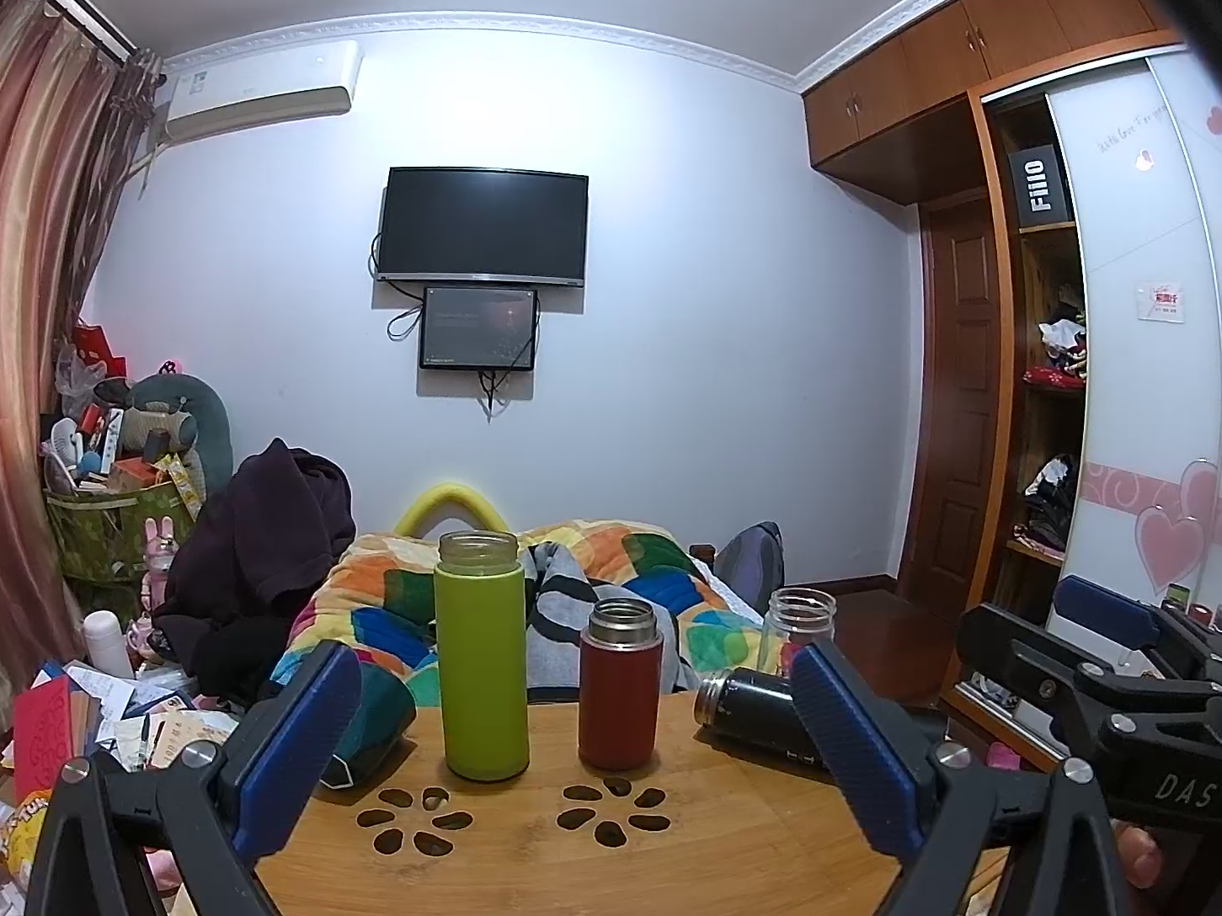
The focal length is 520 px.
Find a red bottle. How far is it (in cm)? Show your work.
Location: (621, 638)
Edges: (580, 683), (660, 686)
Span in the image = √((660 − 580)² + (686 − 683)²) = 80 px
Physical span ≈ 5.8 cm
Distance = focal length × physical span ÷ span in the image = 520 × 5.8 ÷ 80 = 37.7 cm
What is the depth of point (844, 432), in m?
2.173
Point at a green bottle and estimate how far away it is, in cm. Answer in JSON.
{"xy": [481, 582], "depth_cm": 31.8}
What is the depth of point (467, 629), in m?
0.323
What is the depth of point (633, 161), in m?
1.736
